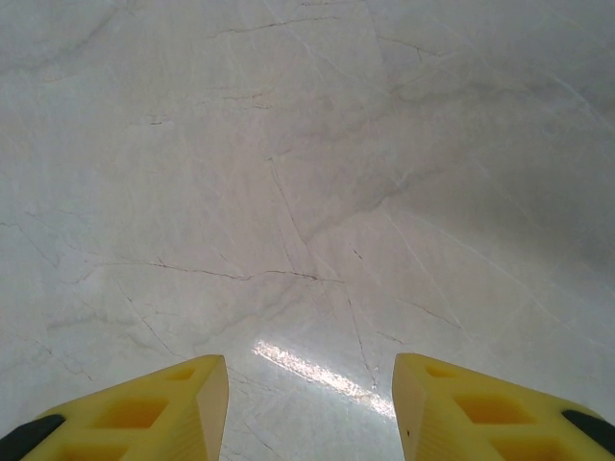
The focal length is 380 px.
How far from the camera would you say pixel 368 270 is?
15.4 cm

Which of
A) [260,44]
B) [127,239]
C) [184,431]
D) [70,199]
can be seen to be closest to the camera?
[184,431]

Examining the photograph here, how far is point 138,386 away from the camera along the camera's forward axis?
0.243 feet

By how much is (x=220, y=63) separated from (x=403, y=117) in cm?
9.7

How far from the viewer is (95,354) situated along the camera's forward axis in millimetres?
250

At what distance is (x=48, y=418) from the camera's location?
6.4 cm

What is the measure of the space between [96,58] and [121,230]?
0.354ft

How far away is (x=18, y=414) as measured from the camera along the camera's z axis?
30.7 centimetres

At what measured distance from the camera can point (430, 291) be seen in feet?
0.468

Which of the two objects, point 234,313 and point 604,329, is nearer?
point 604,329

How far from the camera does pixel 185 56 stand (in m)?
0.195

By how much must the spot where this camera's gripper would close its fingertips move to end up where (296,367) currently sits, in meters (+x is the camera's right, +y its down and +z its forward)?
(-0.005, 0.027, 0.081)

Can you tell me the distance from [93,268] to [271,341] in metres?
0.141

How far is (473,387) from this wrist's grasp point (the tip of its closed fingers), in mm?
38

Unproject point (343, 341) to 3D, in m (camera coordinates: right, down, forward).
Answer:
(0.017, 0.047, 0.161)

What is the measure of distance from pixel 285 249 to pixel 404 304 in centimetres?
5.7

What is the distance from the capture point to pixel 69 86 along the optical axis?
9.67 inches

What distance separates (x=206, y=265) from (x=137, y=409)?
12.8cm

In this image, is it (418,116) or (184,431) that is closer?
(184,431)

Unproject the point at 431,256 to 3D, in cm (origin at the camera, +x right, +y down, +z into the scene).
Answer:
(4.8, 0.9, 14.2)

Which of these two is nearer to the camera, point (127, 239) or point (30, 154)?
point (127, 239)

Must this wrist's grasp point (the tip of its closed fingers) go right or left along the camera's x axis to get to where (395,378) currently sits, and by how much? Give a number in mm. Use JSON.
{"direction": "right", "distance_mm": 21}

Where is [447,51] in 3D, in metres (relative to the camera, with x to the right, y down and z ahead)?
(0.052, -0.065, 0.135)

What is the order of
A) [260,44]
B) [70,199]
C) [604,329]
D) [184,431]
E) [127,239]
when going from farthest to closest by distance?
[70,199]
[127,239]
[260,44]
[604,329]
[184,431]

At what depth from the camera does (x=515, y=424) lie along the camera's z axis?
0.202 ft

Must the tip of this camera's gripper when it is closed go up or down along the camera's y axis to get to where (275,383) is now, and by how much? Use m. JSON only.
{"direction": "down", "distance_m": 0.038}

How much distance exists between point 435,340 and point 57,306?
0.260m
